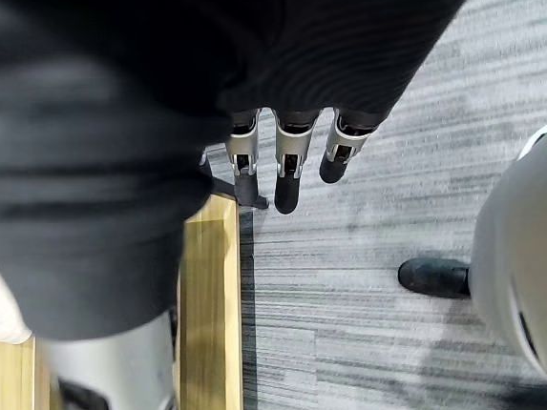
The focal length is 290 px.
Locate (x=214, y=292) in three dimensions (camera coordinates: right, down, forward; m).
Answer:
(-0.125, 0.184, 0.597)

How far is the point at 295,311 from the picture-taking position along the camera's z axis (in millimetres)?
627

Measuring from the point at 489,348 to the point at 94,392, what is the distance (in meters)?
0.608

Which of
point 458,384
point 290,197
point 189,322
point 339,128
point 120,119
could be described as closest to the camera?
point 120,119

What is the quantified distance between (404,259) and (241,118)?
20.51 inches

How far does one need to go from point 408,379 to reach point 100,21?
2.121ft

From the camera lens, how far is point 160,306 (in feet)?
0.209

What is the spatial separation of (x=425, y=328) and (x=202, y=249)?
0.456 m

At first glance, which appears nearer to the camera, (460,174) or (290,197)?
(290,197)

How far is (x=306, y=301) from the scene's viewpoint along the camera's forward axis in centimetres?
61.8

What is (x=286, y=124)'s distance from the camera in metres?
0.128

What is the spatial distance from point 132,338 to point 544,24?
2.426ft

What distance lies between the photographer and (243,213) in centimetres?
71.7

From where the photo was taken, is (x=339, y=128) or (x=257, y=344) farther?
(x=257, y=344)

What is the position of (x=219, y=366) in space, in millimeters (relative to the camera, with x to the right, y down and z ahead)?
(-111, 330, 571)

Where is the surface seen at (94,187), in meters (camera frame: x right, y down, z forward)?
(-0.029, -0.003, 0.047)

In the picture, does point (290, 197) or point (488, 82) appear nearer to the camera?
point (290, 197)

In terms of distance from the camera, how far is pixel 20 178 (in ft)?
0.141

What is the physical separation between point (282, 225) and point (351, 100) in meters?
0.590

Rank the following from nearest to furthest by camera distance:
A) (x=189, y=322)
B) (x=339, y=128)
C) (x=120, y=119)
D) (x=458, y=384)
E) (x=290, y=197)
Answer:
(x=120, y=119), (x=339, y=128), (x=290, y=197), (x=458, y=384), (x=189, y=322)

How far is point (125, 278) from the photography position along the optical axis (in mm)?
56

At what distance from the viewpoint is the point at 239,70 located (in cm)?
5.8

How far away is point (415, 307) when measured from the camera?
1.734 feet
